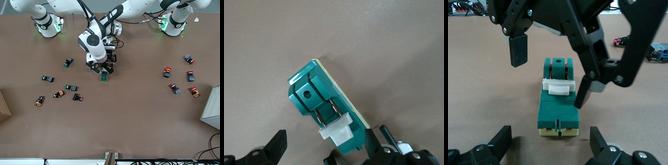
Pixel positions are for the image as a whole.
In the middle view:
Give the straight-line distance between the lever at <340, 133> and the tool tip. 2.8 centimetres
